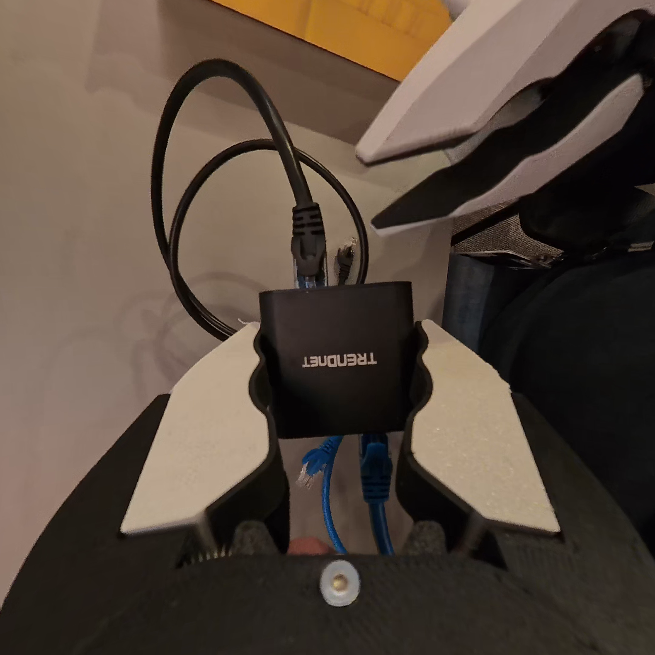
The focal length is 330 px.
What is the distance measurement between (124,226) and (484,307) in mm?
368

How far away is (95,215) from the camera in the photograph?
28.2cm

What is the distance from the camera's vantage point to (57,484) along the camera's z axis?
0.246 m

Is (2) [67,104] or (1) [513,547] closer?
(1) [513,547]

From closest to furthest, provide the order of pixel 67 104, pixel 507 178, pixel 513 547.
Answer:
1. pixel 513 547
2. pixel 507 178
3. pixel 67 104

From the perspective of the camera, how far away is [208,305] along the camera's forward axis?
29.3 cm

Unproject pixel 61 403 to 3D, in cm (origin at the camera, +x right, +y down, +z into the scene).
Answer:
(-19.6, 5.8, 25.5)

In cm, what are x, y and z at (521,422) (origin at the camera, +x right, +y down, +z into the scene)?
(4.7, 2.3, 7.7)

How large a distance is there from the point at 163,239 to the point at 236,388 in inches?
7.37

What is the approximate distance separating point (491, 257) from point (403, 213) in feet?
1.226

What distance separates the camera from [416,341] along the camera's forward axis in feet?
0.383

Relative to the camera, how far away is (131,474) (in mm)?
69

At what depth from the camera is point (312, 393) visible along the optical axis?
0.112 metres

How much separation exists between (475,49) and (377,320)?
6.9cm

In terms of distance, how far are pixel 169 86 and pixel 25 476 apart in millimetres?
333

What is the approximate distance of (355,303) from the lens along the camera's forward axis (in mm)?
111

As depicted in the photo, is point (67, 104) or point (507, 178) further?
point (67, 104)

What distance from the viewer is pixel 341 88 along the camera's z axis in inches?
14.12

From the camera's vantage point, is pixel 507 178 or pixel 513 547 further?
pixel 507 178

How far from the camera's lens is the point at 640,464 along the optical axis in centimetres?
21.8

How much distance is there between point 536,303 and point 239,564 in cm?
35.4

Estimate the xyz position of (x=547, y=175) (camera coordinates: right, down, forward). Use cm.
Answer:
(7.9, -5.3, 11.9)

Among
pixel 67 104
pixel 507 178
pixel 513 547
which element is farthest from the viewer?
pixel 67 104
